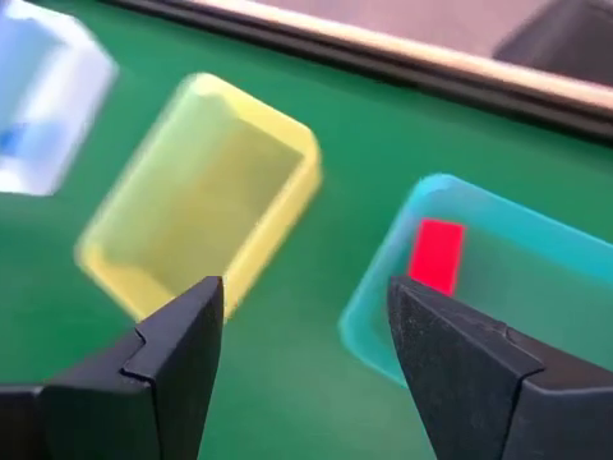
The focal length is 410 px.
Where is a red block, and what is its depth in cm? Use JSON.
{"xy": [434, 251], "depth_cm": 29.6}
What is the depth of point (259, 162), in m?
0.399
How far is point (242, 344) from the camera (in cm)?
36.8
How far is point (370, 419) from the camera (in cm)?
32.0
